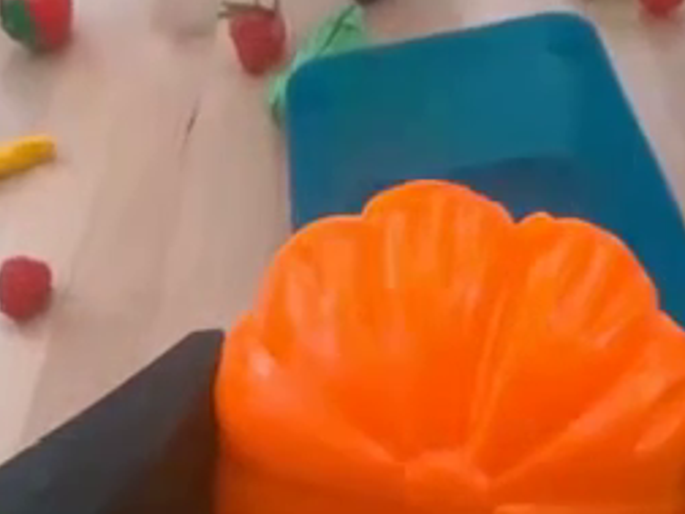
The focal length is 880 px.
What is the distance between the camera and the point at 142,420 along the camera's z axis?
8.0cm

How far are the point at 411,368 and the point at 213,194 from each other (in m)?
0.357

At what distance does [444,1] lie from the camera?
51.1cm

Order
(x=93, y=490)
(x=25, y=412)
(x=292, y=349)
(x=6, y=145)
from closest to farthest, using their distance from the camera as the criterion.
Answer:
(x=93, y=490)
(x=292, y=349)
(x=25, y=412)
(x=6, y=145)

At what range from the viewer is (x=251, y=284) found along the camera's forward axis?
1.269 feet

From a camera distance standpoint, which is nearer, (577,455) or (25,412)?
(577,455)

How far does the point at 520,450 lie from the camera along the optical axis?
0.267 feet

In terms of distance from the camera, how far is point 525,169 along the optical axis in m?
0.398

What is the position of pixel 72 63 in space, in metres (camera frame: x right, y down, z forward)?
(-0.164, -0.118, 0.542)

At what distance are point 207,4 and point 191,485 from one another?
1.686 ft

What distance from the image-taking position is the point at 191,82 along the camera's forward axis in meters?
0.502

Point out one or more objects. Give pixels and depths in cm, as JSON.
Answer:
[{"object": "shallow teal-blue plastic container", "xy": [477, 131], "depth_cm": 39.8}, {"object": "ribbed orange toy pumpkin", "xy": [463, 428], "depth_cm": 8.3}]

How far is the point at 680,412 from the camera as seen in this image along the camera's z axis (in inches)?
3.31

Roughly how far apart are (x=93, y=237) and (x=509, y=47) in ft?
0.698

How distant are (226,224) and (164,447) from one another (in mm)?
343

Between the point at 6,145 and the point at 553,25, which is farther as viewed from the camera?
the point at 6,145

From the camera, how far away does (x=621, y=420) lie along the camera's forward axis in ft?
0.266

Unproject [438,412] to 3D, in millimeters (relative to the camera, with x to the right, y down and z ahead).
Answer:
(9, 14, 83)
